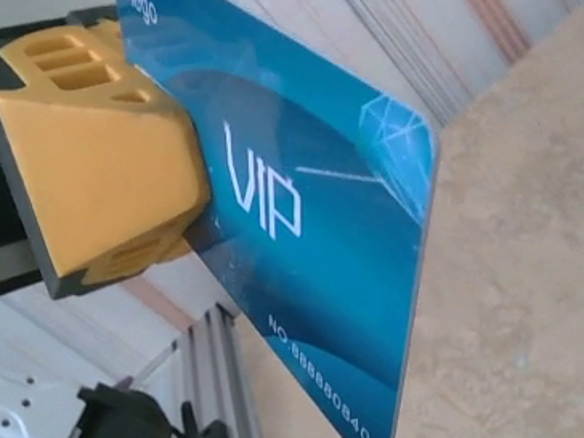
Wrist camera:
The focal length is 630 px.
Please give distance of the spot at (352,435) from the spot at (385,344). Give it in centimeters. Close to 2.1 centimeters.
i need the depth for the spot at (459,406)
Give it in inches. The spot at (459,406) sits about 16.5 inches away.
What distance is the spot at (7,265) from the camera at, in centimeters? 17.2 centimeters.
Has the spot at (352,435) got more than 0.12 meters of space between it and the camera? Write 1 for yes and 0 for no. 0
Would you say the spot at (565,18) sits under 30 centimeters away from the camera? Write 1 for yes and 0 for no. 0
